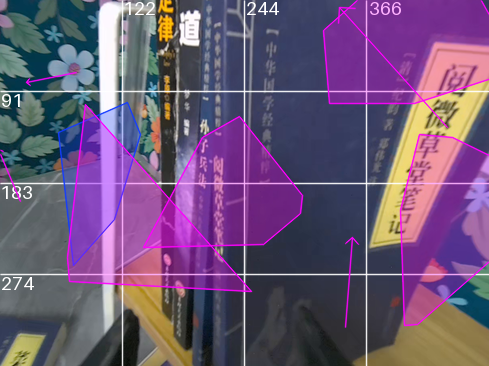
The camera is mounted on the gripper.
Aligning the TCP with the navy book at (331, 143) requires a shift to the right.
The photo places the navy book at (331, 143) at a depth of 10.8 cm.
